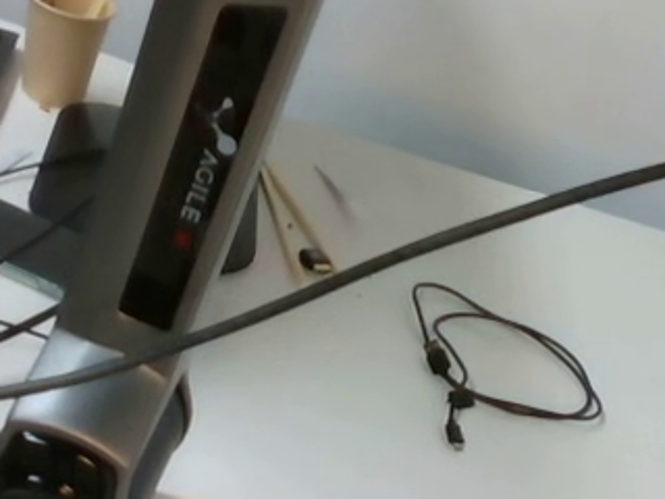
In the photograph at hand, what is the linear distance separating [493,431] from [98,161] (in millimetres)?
363

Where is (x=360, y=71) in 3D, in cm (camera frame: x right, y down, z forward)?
(2.7, -17.1, 123.4)

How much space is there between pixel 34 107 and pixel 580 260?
48.1 cm

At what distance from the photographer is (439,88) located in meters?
1.237

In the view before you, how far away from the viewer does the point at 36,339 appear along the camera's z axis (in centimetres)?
76.7

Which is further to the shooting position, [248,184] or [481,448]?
[481,448]

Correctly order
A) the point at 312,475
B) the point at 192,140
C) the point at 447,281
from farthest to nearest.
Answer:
the point at 447,281, the point at 312,475, the point at 192,140

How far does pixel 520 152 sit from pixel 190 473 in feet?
2.190

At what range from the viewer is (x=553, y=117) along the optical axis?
124.7 centimetres

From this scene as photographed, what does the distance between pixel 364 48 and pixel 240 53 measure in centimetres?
84.8

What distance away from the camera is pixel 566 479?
31.73 inches

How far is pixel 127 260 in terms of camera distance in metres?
0.423

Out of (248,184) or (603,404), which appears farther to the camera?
(603,404)

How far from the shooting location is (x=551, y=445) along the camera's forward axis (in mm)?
835

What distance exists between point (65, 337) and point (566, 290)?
676 millimetres

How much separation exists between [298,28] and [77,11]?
70.5 cm

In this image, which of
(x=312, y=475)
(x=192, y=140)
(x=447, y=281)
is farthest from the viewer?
(x=447, y=281)

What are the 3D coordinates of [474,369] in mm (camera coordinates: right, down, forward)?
(102, 85, 892)

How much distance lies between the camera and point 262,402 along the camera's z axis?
2.546 feet

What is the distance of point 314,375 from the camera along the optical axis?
0.819 metres

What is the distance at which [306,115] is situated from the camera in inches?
49.79

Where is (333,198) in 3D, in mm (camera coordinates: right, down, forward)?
(1, -42, 1057)

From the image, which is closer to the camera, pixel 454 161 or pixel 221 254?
pixel 221 254
